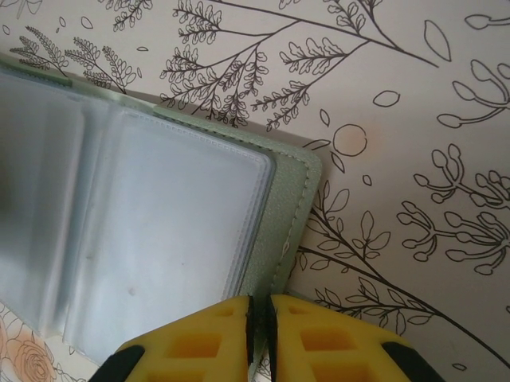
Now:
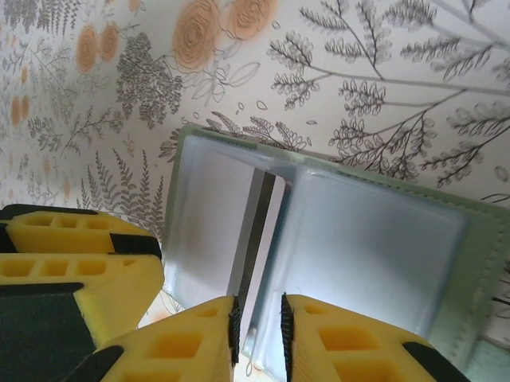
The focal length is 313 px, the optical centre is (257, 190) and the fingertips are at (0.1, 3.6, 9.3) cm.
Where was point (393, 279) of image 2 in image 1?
[207, 234]
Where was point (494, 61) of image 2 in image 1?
out of view
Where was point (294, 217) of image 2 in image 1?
[104, 165]
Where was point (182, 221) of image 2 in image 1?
out of view
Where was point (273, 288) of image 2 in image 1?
[83, 253]
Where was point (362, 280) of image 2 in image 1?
[177, 237]
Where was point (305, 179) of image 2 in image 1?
[118, 119]
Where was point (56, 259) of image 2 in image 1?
out of view
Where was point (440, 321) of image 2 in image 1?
[250, 276]
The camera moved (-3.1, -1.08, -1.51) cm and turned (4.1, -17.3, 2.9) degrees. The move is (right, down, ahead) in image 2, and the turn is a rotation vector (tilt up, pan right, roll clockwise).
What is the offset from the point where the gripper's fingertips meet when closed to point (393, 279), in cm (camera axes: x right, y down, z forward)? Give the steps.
Match in image 1: (207, 234)
Lens distortion: small
With the camera's turn undone = (207, 234) rotated by (-4.1, 17.3, -2.9) degrees = (305, 257)
Shift in x = 305 - 393 = -88 px
Pixels from centre = 305 - 257 = 48 px
Depth = (focal length * move right - pixels from centre * move ahead) / shift = (313 * (-3.1) - 48 * (-1.51)) / (-88) = (-970.3 - (-72.48)) / (-88) = -897.82 / (-88) = 10.2 cm
Right of the camera = (x - centre x) * depth / focal length = (393 - 257) * 10.2 / 313 = 4.4 cm
Down from the camera = (y - centre y) * depth / focal length = (279 - 190) * 10.2 / 313 = 2.9 cm
Offset = (right, down, depth) - fingertips = (4.4, 2.9, 10.2) - (0.1, 3.6, 9.3) = (4.3, -0.7, 0.9) cm
Between the fingers? maybe
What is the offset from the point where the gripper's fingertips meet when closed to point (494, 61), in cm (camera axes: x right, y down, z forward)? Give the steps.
Match in image 1: out of view, so can't triangulate
Depth by eye ~ 9.3 cm
Right of the camera = (x - centre x) * depth / focal length = (494 - 257) * 9.3 / 313 = 7.0 cm
Down from the camera = (y - centre y) * depth / focal length = (61 - 190) * 9.3 / 313 = -3.8 cm
Offset = (right, down, depth) - fingertips = (7.0, -3.8, 9.3) - (0.1, 3.6, 9.3) = (6.9, -7.4, 0.0) cm
Between the fingers? no
